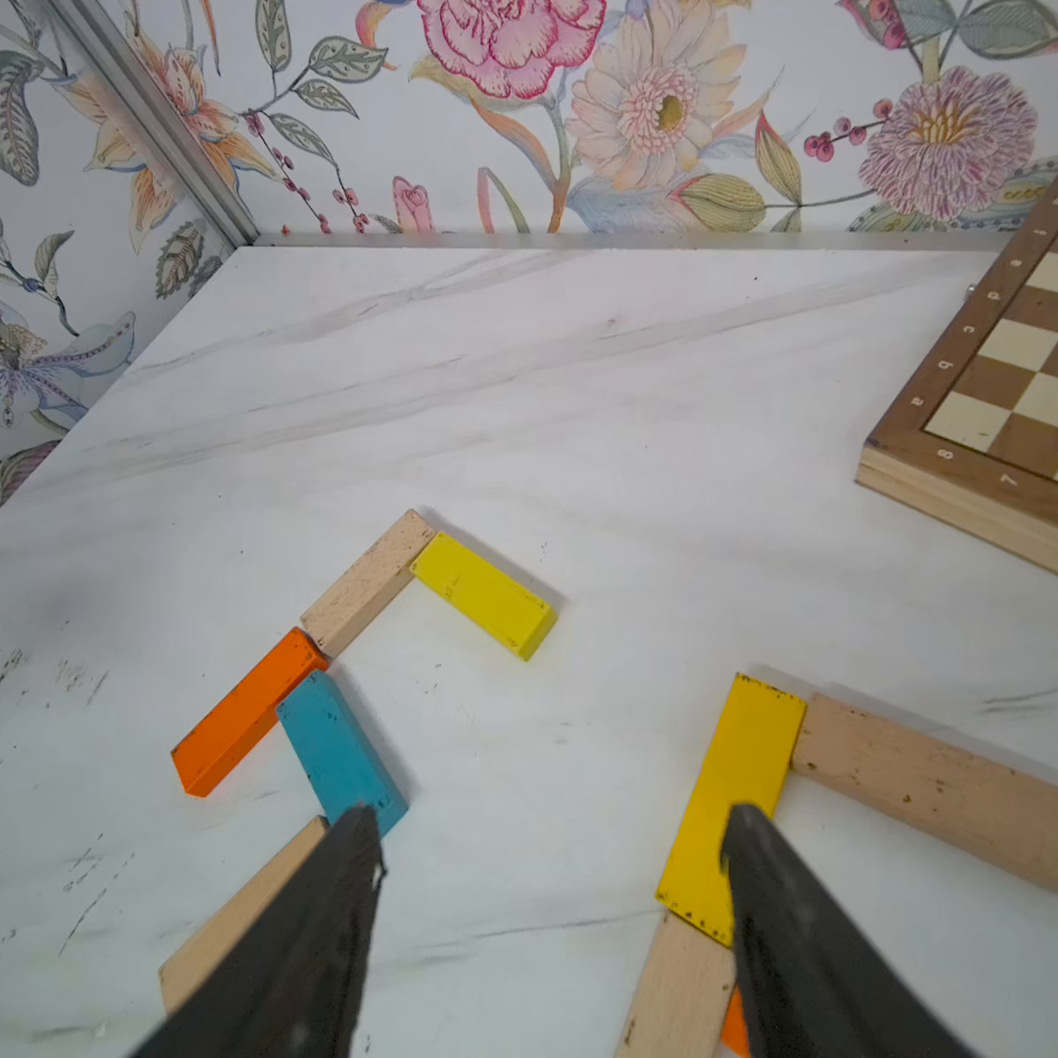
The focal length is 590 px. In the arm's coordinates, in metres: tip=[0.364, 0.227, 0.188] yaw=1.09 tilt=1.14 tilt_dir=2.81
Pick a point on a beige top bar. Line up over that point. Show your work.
Beige top bar: at (936, 792)
Where the gripper would land: (674, 930)
Offset right in the picture ≈ 0.100 m
Offset up in the picture ≈ 0.039 m
Picture right, in the arm's axes = (cos(yaw), sin(yaw)) = (cos(1.09), sin(1.09)) = (0.462, 0.887)
Picture up, in the arm's axes = (-sin(yaw), cos(yaw)) = (-0.887, 0.462)
Move = offset right × picture right + offset up × picture up = 0.100 × (0.462, 0.887) + 0.039 × (-0.887, 0.462) = (0.012, 0.107) m
New position = tip + move = (0.364, 0.227) + (0.012, 0.107) = (0.376, 0.334) m
Distance to move = √(0.012² + 0.107²) = 0.108 m
Lined up before the move (within 0.02 m)? 0.108 ≥ 0.02, so no
